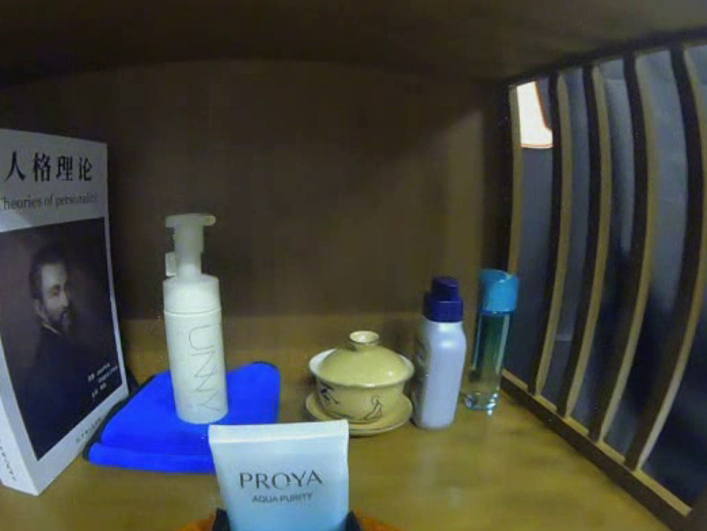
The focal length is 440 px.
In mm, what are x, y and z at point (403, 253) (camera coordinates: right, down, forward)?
(49, -14, 431)

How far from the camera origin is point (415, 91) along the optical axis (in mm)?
412

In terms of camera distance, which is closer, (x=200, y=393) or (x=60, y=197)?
(x=60, y=197)

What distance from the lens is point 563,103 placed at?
1.106ft

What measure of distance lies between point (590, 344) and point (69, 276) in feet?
1.302

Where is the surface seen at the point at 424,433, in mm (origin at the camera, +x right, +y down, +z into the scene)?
(60, 149, 325)

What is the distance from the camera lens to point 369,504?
235mm

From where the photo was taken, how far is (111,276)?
0.330 m

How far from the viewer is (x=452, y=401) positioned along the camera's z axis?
33.0 cm

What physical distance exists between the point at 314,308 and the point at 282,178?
14.1 centimetres

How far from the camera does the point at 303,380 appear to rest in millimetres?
410

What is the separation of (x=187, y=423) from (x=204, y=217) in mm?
168

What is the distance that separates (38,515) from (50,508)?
10 millimetres

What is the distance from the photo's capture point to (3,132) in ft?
0.620

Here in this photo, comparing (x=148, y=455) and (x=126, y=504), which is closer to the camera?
(x=126, y=504)

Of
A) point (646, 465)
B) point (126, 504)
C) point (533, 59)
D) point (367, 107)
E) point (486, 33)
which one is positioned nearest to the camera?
point (126, 504)

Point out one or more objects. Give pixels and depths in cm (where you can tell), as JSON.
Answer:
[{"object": "white pump bottle", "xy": [193, 333], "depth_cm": 28.9}, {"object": "folded blue cloth", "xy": [166, 435], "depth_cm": 26.1}, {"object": "desk", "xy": [491, 489], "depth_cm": 25.1}, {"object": "lidded tea cup", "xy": [361, 380], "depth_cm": 30.0}, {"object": "clear blue bottle", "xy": [490, 340]}, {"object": "white spray bottle", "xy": [440, 356], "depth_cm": 32.0}]

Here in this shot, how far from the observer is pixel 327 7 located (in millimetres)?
265
